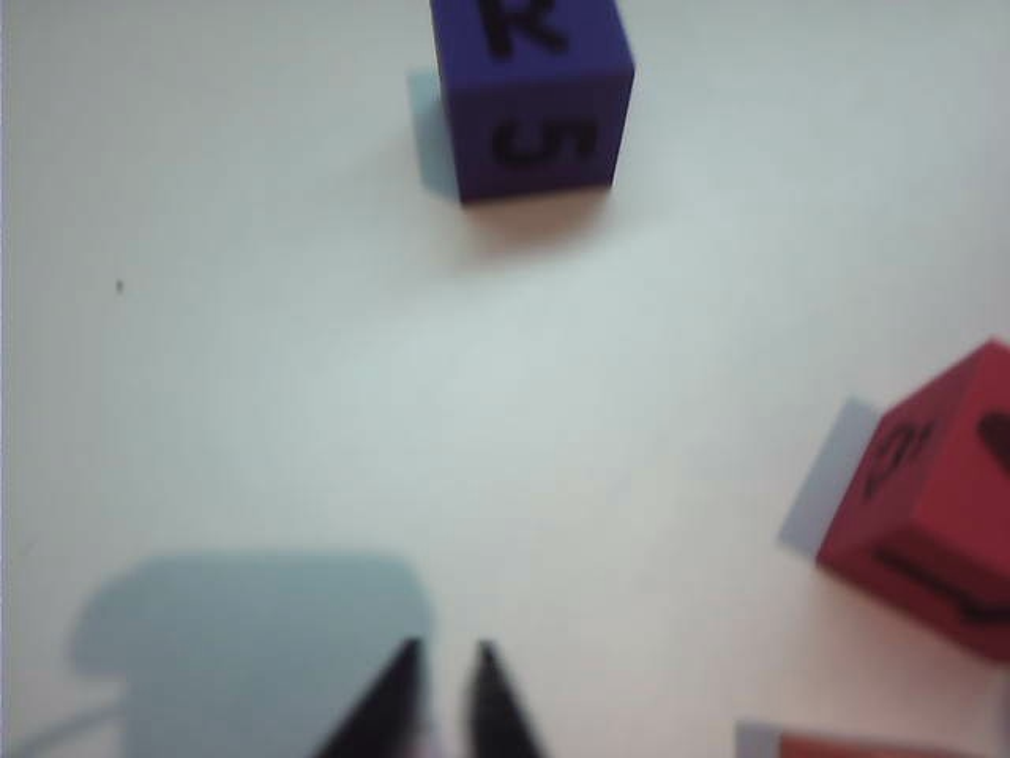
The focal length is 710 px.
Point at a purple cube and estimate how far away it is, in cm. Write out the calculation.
Pixel: (538, 71)
Opposite edges: (444, 101), (632, 79)
Span in pixels = sqrt((632 - 444)^2 + (101 - 79)^2) = 189 px
True span ≈ 5.0 cm
Distance = focal length * true span / span in pixels = 710 * 5.0 / 189 = 18.8 cm
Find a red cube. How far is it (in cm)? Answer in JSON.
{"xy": [920, 528], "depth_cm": 14.4}
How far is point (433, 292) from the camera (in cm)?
21.9
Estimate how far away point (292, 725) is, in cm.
17.4
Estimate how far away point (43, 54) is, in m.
0.256
